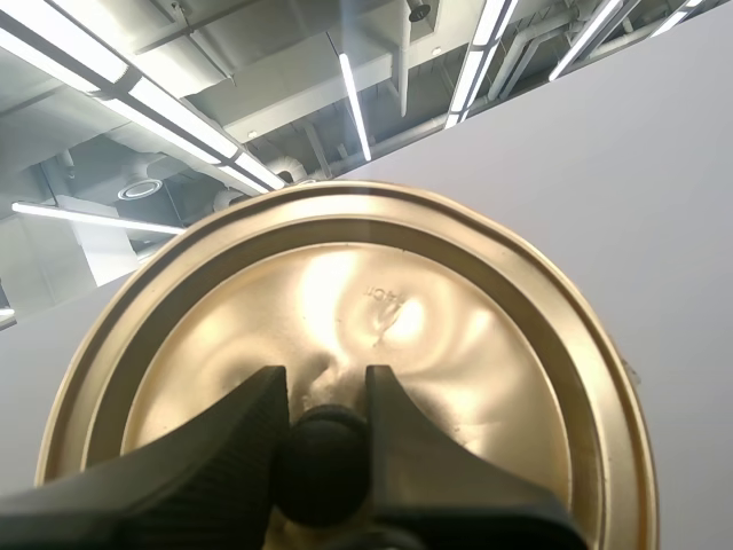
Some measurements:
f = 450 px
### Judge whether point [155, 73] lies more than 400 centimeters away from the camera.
no

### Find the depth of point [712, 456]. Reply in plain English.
In this image, the depth of point [712, 456] is roughly 24 centimeters.

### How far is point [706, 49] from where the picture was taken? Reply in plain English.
As far as I can tell, point [706, 49] is 33 centimeters from the camera.

